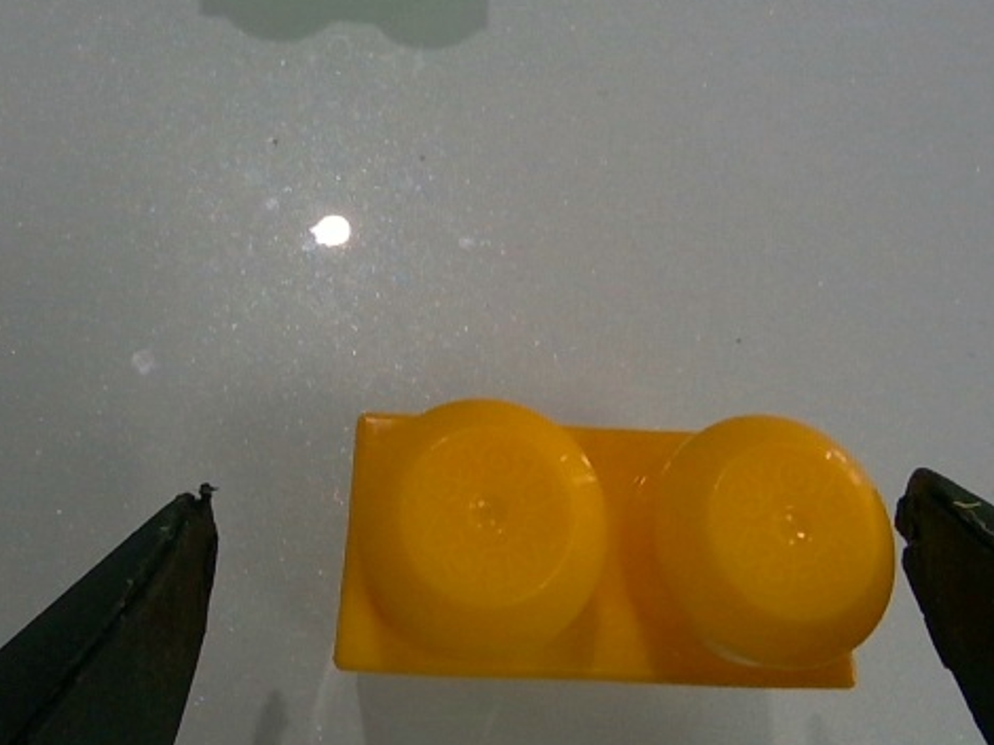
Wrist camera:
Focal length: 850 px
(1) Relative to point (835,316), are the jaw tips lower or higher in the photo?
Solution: lower
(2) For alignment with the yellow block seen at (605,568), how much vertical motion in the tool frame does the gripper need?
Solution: down by 0.004 meters
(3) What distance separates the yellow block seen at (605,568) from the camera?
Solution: about 0.095 meters
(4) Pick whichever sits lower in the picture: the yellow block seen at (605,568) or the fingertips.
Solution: the yellow block seen at (605,568)
